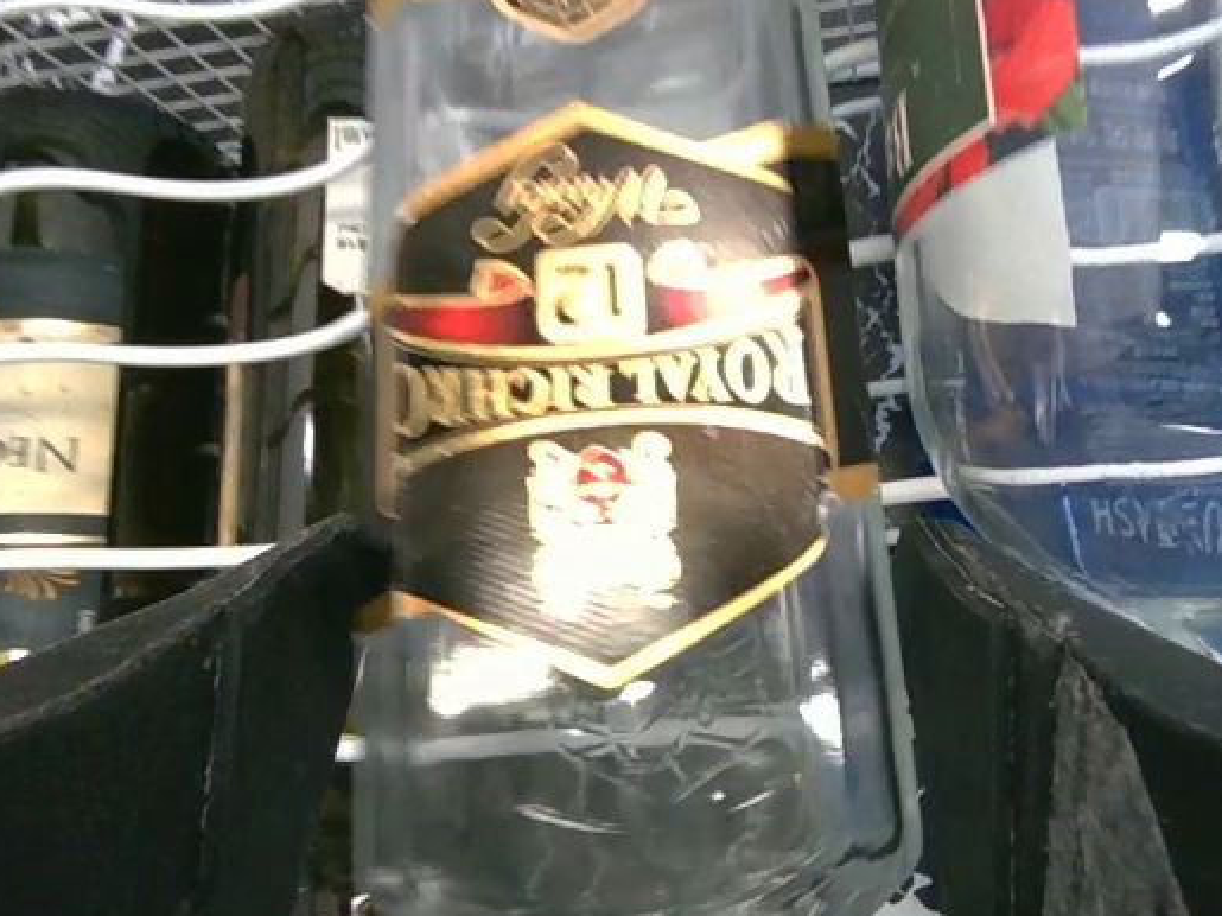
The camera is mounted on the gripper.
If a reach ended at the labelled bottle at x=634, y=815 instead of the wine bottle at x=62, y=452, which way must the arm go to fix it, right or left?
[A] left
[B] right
[A] left

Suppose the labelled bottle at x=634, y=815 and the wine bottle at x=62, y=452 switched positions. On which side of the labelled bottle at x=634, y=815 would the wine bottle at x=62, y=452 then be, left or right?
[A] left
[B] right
[B] right

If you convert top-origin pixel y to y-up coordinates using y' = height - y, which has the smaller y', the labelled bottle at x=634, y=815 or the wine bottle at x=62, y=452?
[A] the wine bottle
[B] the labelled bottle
[B] the labelled bottle

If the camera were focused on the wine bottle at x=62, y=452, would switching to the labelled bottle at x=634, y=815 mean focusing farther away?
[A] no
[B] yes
[A] no

